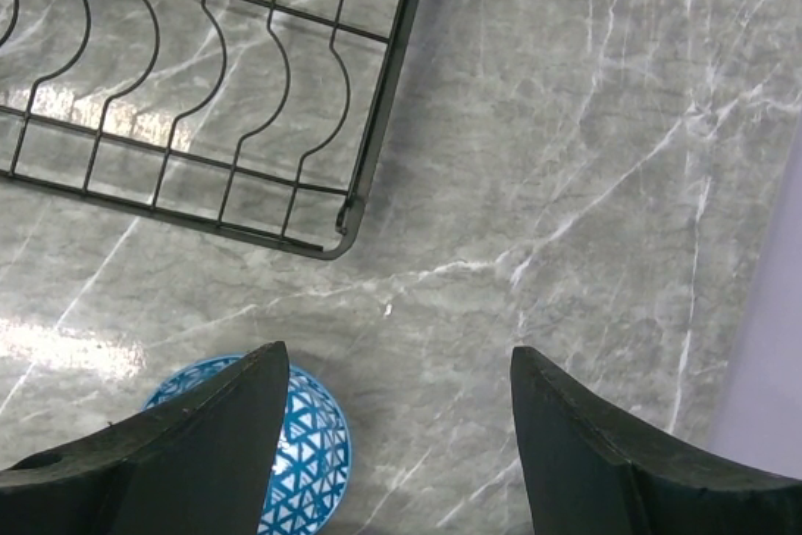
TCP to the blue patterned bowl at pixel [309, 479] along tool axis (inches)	2.0
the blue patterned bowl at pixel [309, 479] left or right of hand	left
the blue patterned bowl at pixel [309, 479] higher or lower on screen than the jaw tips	lower
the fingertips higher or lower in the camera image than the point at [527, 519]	higher
